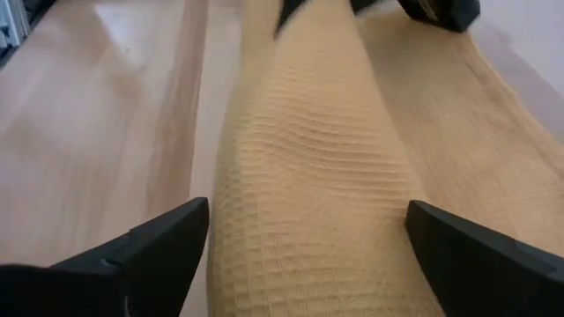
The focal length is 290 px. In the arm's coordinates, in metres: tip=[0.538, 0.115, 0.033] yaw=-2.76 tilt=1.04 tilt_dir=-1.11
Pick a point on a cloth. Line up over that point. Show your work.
Cloth: pixel (434, 149)
Spot straight below the gripper: (314, 243)
Gap right in the image: about 0.072 m
Gap up in the image: about 0.053 m
Image right, in the arm's axes = (cos(yaw), sin(yaw)) = (cos(-2.76), sin(-2.76)) = (-0.928, -0.372)
Image up, in the arm's axes = (-sin(yaw), cos(yaw)) = (0.372, -0.928)
Move = gap right * image right + gap up * image up = 0.072 * (-0.928, -0.372) + 0.053 * (0.372, -0.928) = (-0.047, -0.076) m
Goal = tip + move = (0.538, 0.115) + (-0.047, -0.076) = (0.491, 0.039) m
Distance to move = sqrt((-0.047)^2 + (-0.076)^2) = 0.089 m
Lined up before the move (within 0.02 m)? 0.089 >= 0.02, so no
